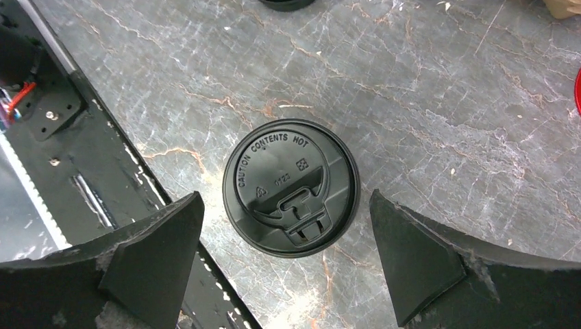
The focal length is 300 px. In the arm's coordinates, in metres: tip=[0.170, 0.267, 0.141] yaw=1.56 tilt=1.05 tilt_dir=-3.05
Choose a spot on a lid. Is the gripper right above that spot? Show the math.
Lid: at (291, 183)
Going straight down, the gripper lands at: (295, 201)
Error right in the image ≈ -0.002 m
Error up in the image ≈ 0.011 m
Image right, in the arm's axes = (cos(yaw), sin(yaw)) = (cos(1.56), sin(1.56)) = (0.011, 1.000)
Image up, in the arm's axes = (-sin(yaw), cos(yaw)) = (-1.000, 0.011)
Move = error right × image right + error up × image up = -0.002 × (0.011, 1.000) + 0.011 × (-1.000, 0.011) = (-0.011, -0.002) m
Target = tip + move = (0.170, 0.267) + (-0.011, -0.002) = (0.159, 0.265) m
Length of the move = √((-0.011)² + (-0.002)²) = 0.011 m
Lined up (within 0.02 m)? 0.011 < 0.02, so yes
